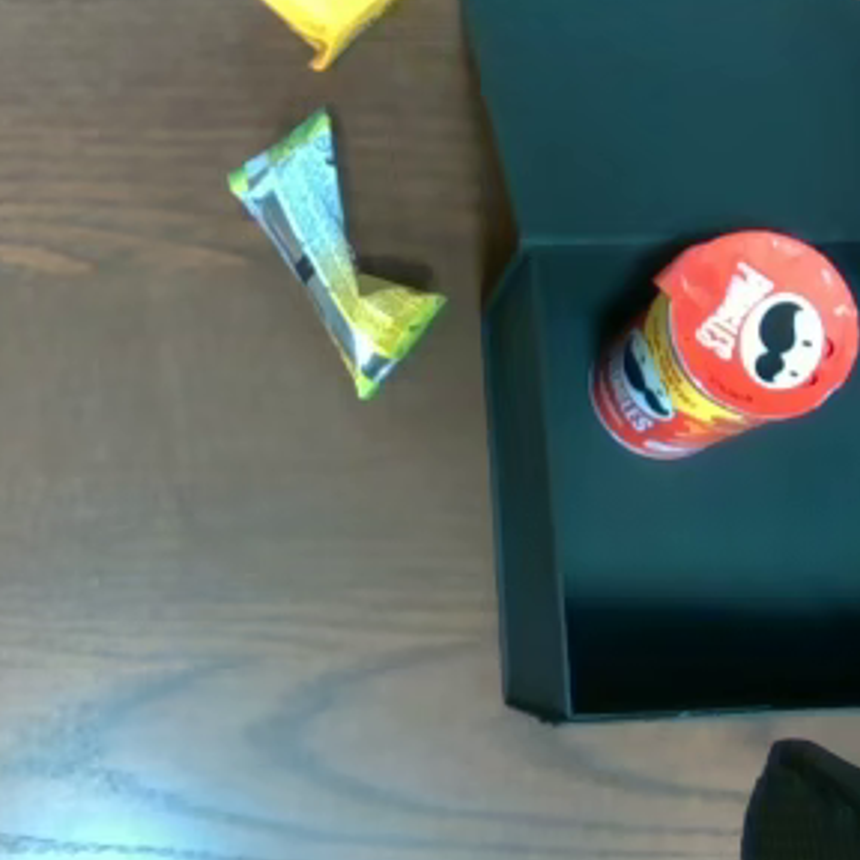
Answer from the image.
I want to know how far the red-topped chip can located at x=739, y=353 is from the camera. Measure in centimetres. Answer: 35.0 cm
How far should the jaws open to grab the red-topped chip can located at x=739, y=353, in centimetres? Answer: 6.9 cm
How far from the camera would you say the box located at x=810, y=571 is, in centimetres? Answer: 43.4 cm
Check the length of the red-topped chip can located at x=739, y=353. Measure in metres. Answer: 0.108 m
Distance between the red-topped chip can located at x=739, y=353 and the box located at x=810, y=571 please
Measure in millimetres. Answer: 143 mm
